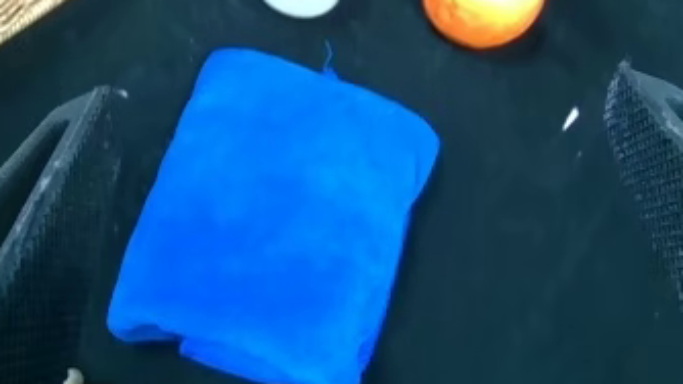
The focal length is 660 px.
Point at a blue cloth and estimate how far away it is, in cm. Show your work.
Location: (260, 266)
Endpoints: (156, 185), (397, 262)
Size in the image = sqrt((397 - 156)^2 + (262 - 185)^2) = 253 px
Physical size ≈ 11.4 cm
Depth = focal length * physical size / size in the image = 660 * 11.4 / 253 = 29.7 cm
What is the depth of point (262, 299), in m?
0.26
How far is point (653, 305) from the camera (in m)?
0.35
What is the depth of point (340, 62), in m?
0.39
